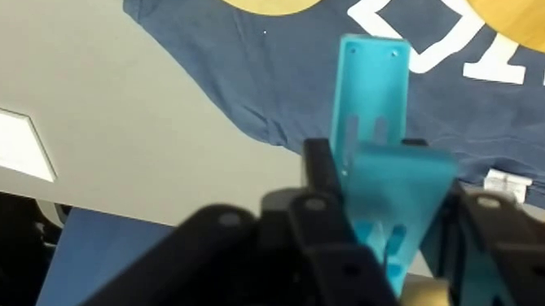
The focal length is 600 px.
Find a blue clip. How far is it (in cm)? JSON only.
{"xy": [397, 176], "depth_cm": 14.3}
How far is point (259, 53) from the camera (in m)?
0.499
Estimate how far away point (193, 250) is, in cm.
11.0
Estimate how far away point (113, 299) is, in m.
0.097
